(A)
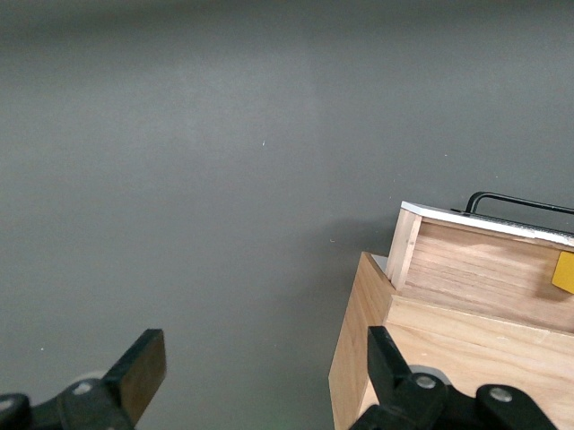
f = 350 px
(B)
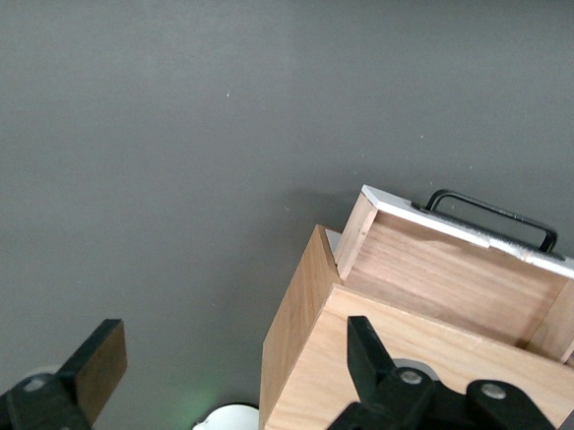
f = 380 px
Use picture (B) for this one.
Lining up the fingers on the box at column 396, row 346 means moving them 170 mm right and 140 mm down.
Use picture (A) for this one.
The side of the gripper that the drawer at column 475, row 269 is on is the right.
